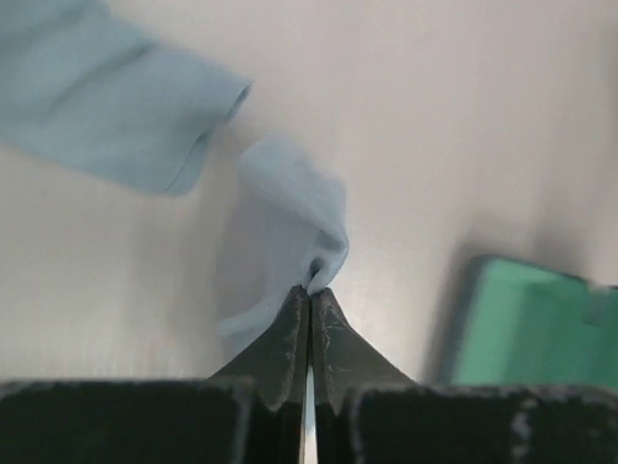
Input: Determine whether pixel (302, 330) is located at a distance greater than 8.2 cm from the camera. Return JSON.
Output: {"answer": true}
Input: What's the depth to pixel (228, 129), in centimeters? Return JSON.
Output: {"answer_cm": 19.4}
Input: I need to know: is pixel (278, 32) nearer the camera than pixel (42, 77) is? Return JSON.
Output: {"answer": false}
Input: From the camera's point of view, is pixel (131, 440) or pixel (38, 287) farther away? Return JSON.
Output: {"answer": "pixel (38, 287)"}
